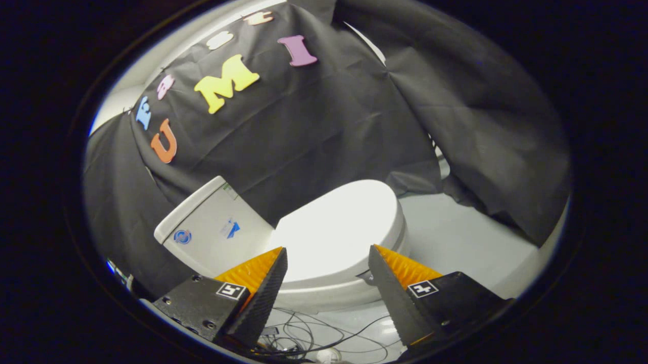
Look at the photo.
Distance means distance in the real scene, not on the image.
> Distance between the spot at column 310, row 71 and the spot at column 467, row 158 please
95.7 cm
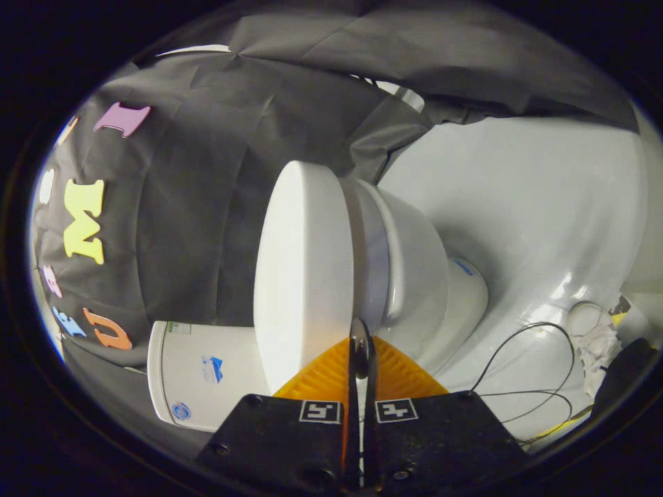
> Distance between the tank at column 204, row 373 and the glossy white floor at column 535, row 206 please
88.0 cm
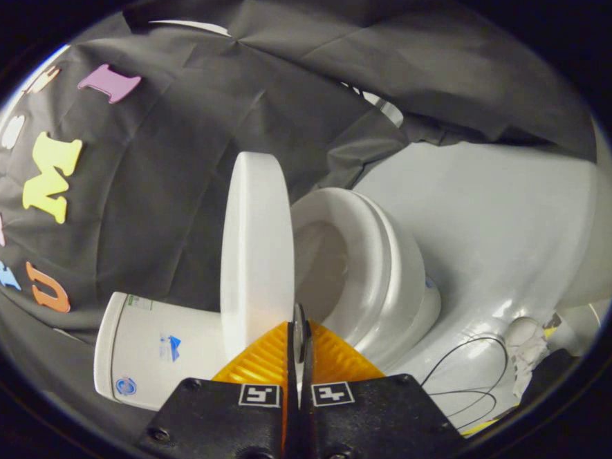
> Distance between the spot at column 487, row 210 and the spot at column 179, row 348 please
88.9 cm
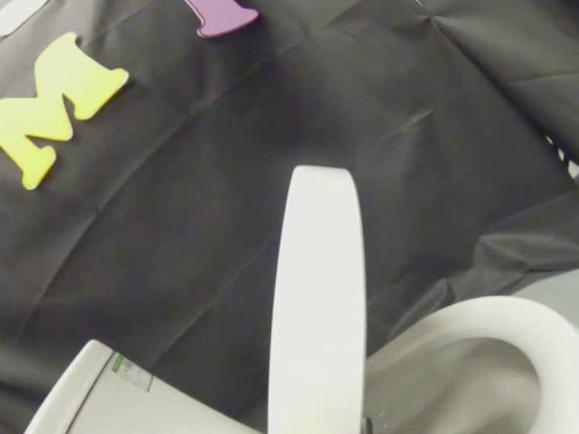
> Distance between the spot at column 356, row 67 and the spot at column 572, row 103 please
51.9 cm
